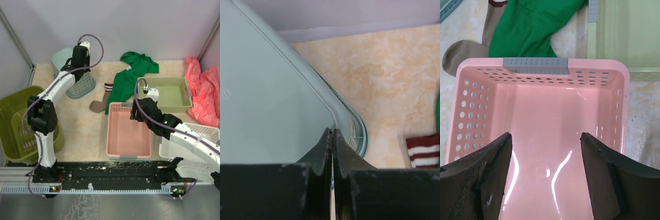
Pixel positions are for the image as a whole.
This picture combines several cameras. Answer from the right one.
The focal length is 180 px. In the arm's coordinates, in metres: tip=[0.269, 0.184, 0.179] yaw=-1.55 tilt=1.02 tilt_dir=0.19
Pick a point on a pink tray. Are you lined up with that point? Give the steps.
Pink tray: at (556, 115)
Where the gripper would land, going straight down: (570, 135)
Error right in the picture ≈ -0.020 m
Error up in the picture ≈ 0.031 m
Picture right, in the arm's axes = (cos(yaw), sin(yaw)) = (cos(-1.55), sin(-1.55)) = (0.021, -1.000)
Picture up, in the arm's axes = (-sin(yaw), cos(yaw)) = (1.000, 0.021)
Move = error right × picture right + error up × picture up = -0.020 × (0.021, -1.000) + 0.031 × (1.000, 0.021) = (0.031, 0.021) m
Target = tip + move = (0.269, 0.184) + (0.031, 0.021) = (0.300, 0.205) m
Length of the move = √(0.031² + 0.021²) = 0.037 m
Lined up (within 0.02 m)? 0.037 ≥ 0.02, so no
